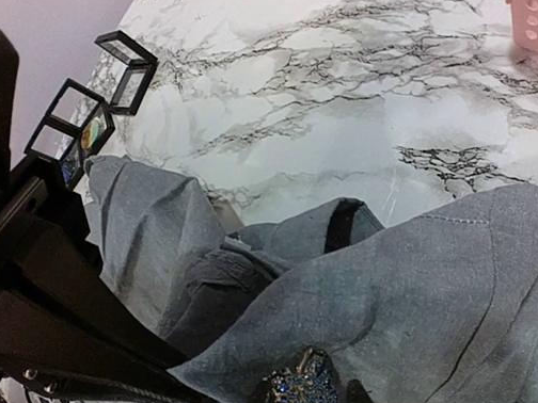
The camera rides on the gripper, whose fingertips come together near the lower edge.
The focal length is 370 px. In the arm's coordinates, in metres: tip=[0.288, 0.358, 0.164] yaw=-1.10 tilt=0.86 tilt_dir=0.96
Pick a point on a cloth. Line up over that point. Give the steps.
Cloth: at (424, 294)
Spot straight below the gripper: (338, 383)
Error right in the picture ≈ 0.027 m
Error up in the picture ≈ 0.029 m
Picture right, in the arm's axes = (cos(yaw), sin(yaw)) = (cos(-1.10), sin(-1.10)) = (0.454, -0.891)
Picture up, in the arm's axes = (-sin(yaw), cos(yaw)) = (0.891, 0.454)
Move = error right × picture right + error up × picture up = 0.027 × (0.454, -0.891) + 0.029 × (0.891, 0.454) = (0.038, -0.011) m
Goal = tip + move = (0.288, 0.358) + (0.038, -0.011) = (0.326, 0.347) m
Distance to move = √(0.038² + (-0.011)²) = 0.040 m
Lined up to begin with (within 0.02 m)? 0.040 ≥ 0.02, so no
